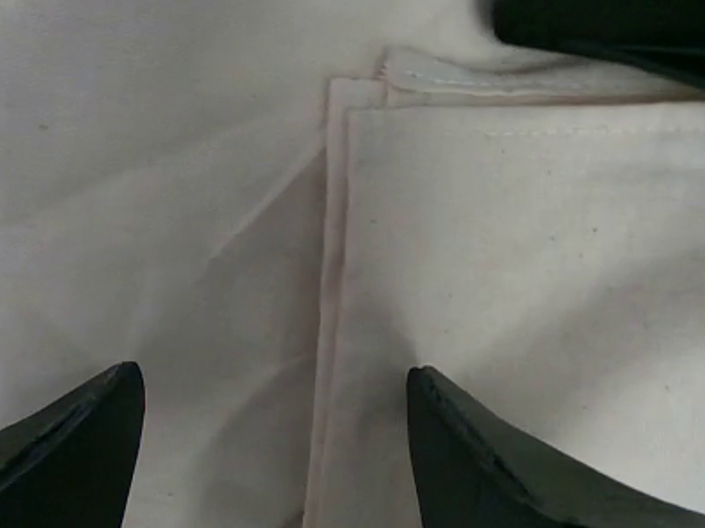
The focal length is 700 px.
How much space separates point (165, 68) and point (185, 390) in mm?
72

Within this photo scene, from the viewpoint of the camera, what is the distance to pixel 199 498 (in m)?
0.169

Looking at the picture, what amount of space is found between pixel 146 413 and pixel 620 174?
4.87 inches

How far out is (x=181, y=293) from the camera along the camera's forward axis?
0.154 metres

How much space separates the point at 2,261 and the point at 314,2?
0.276 feet

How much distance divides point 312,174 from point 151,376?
0.194 feet

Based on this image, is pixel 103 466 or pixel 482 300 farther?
pixel 482 300

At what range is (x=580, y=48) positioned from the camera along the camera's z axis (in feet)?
0.470

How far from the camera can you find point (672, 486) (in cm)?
19.2

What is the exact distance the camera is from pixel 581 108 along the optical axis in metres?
0.160

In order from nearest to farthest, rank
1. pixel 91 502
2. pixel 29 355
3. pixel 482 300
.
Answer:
pixel 91 502 → pixel 29 355 → pixel 482 300

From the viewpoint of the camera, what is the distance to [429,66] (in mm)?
153

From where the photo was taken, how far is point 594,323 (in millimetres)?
175

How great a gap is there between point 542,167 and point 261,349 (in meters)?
0.077

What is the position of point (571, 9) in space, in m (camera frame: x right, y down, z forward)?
(0.041, -0.047, 0.135)

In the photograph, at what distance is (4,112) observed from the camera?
5.21 inches

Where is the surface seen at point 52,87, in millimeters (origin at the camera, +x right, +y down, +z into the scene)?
(-59, -35, 134)

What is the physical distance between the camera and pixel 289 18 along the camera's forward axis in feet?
0.481

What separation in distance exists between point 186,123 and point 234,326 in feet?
0.155

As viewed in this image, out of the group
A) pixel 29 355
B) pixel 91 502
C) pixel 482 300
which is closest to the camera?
pixel 91 502

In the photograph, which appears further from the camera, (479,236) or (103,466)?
(479,236)

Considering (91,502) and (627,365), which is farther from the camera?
(627,365)

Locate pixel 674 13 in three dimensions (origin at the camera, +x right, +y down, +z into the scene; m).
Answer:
(0.057, -0.044, 0.130)
